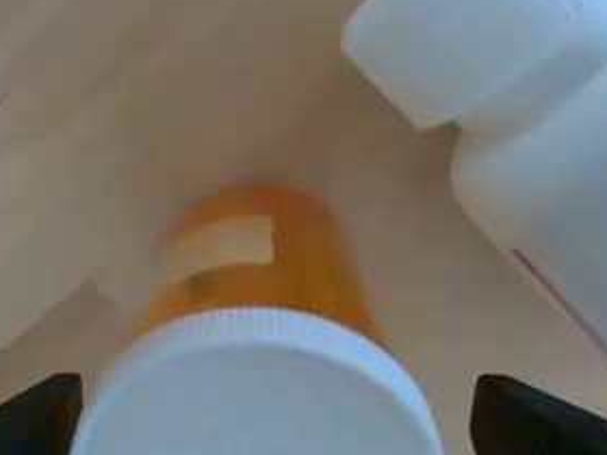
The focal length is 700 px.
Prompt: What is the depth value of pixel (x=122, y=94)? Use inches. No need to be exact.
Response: 5 in

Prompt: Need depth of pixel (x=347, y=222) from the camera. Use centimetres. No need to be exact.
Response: 15 cm

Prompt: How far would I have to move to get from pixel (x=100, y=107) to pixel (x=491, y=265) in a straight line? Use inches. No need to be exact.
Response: 3 in

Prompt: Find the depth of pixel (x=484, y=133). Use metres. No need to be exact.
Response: 0.11 m

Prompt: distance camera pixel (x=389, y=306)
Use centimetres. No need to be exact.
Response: 16 cm

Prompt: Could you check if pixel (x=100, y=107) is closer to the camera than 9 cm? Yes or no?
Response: no

